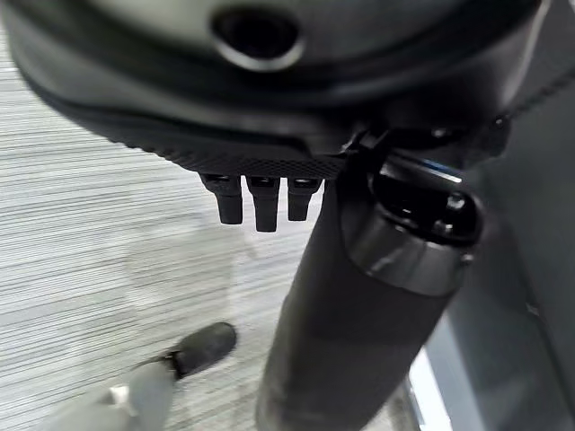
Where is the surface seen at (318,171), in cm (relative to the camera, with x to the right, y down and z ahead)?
(0.5, -1.6, 8.0)

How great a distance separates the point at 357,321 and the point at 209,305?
1.797 feet

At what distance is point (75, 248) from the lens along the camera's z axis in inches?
20.55

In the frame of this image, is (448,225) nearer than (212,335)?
Yes

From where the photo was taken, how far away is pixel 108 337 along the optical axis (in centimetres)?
50.2

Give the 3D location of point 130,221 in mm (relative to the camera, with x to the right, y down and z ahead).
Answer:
(-346, -10, 556)

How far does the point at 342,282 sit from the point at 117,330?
59.4cm

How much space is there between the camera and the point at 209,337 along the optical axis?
51.5 cm

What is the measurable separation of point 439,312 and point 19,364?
0.69 metres

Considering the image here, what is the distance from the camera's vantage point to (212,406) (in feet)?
1.71

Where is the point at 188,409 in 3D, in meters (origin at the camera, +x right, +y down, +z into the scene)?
(-0.208, 0.341, 0.506)

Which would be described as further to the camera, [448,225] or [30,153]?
[30,153]

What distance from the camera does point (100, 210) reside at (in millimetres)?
548

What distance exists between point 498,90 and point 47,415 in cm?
70.9

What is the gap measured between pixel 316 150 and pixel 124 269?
592 millimetres

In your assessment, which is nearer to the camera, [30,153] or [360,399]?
[360,399]

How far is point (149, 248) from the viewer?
55.3 centimetres

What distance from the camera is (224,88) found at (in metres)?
0.05

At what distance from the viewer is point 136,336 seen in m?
0.51

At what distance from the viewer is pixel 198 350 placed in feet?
1.64
